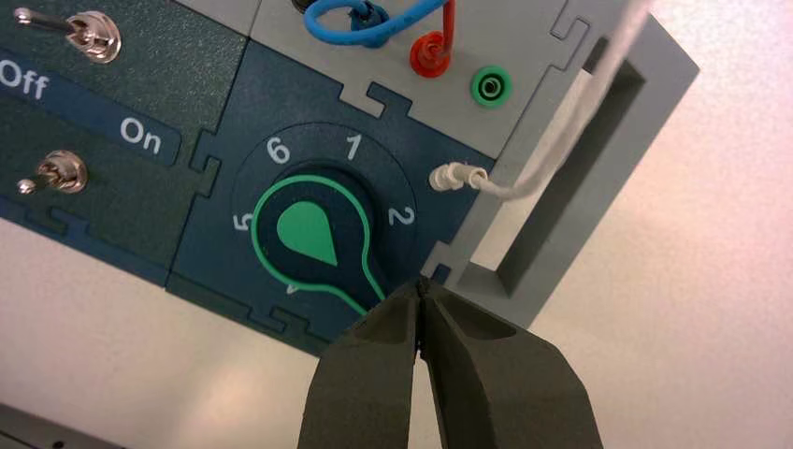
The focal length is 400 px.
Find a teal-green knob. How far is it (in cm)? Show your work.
Position in the image: (308, 231)
Edges: (304, 174), (321, 291)
Size in the image = √((321 - 304)² + (291 - 174)²) = 118 px
Real size ≈ 4.2 cm
Depth = focal length · real size / size in the image = 400 · 4.2 / 118 = 14.2 cm
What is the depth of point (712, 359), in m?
0.265
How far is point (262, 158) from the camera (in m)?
0.150
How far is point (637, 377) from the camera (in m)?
0.271
